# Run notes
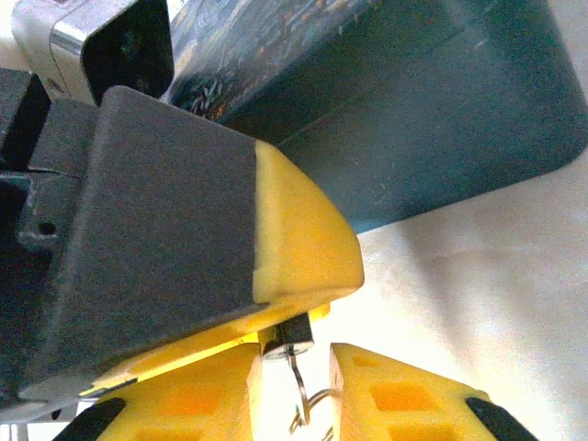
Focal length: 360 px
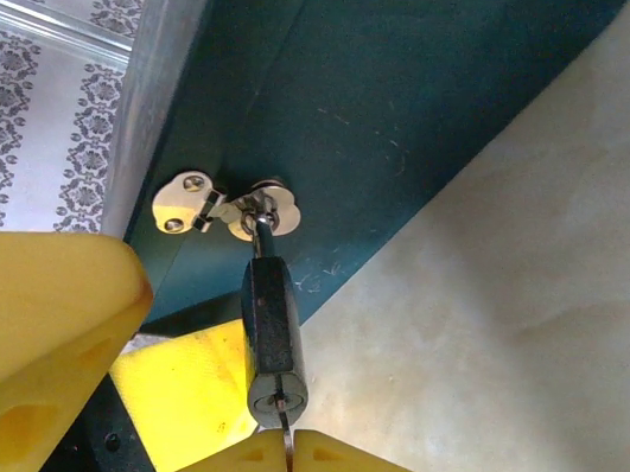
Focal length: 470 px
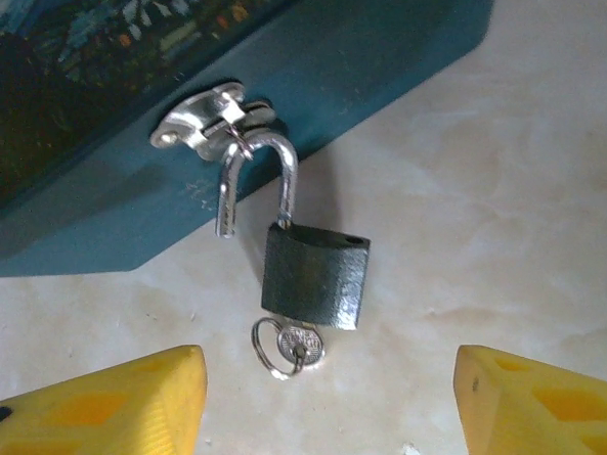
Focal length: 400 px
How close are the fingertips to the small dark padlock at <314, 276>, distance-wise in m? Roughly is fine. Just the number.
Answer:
0.03
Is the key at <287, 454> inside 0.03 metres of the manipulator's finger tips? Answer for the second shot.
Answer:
yes
